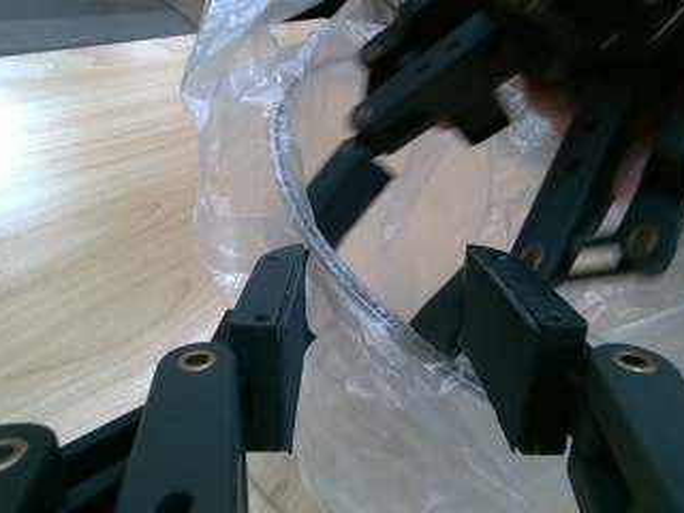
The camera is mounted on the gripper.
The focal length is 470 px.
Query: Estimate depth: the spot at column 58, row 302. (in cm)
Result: about 23.9 centimeters
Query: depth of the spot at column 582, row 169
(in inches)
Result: about 4.0 inches
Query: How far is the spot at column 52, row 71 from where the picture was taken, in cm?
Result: about 35.8 centimeters
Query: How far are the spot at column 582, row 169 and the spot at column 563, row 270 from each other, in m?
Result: about 0.023 meters
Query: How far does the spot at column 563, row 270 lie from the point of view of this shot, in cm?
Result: about 10.9 centimeters
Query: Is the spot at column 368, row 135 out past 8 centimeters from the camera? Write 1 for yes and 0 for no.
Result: 1
